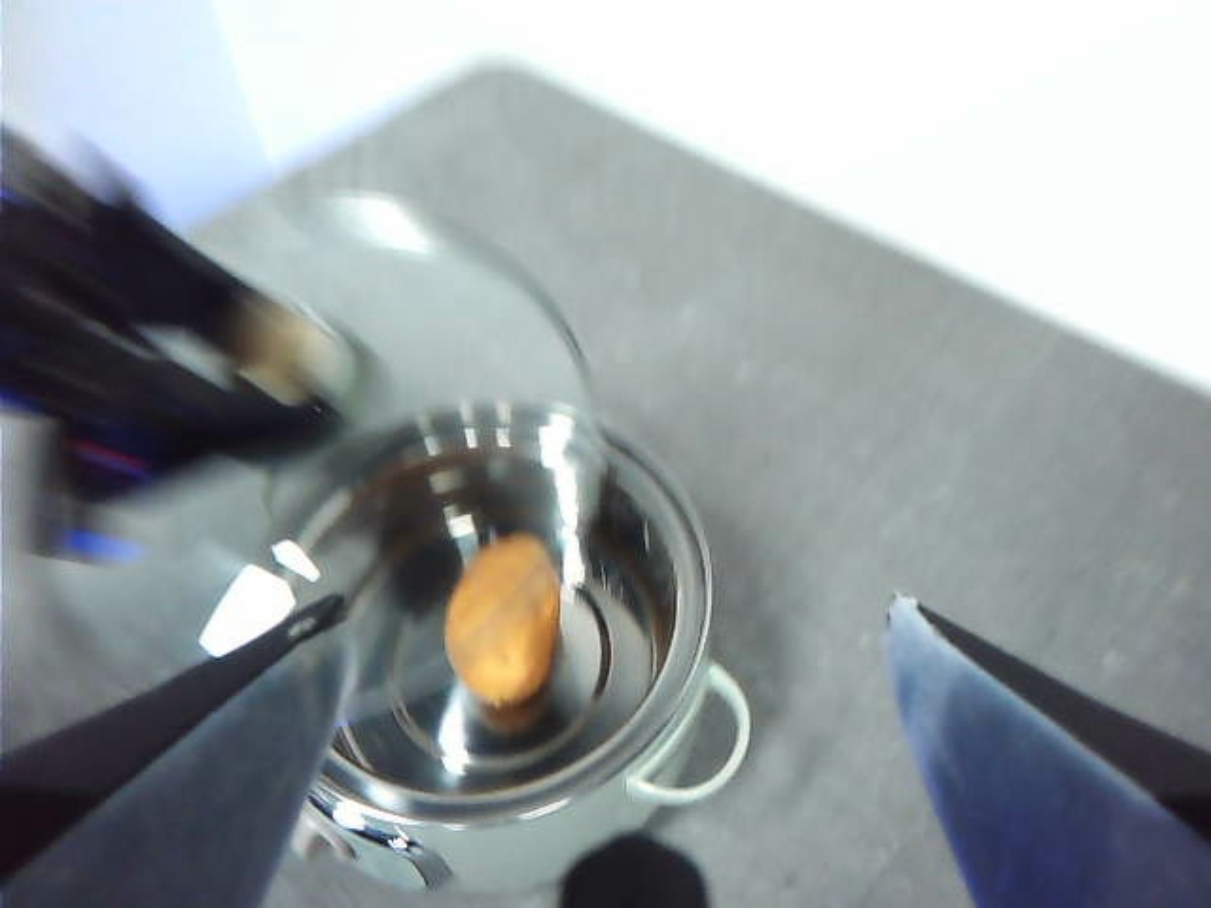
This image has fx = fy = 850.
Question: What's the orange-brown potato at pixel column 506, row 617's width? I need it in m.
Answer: 0.060 meters.

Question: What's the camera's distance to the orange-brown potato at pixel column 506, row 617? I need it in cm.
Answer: 46.4 centimeters.

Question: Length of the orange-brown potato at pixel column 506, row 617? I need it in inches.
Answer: 3.6 inches.

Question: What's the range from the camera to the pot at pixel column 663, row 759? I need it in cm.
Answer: 40.4 centimeters.

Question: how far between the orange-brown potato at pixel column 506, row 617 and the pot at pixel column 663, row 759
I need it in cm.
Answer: 11.6 centimeters.

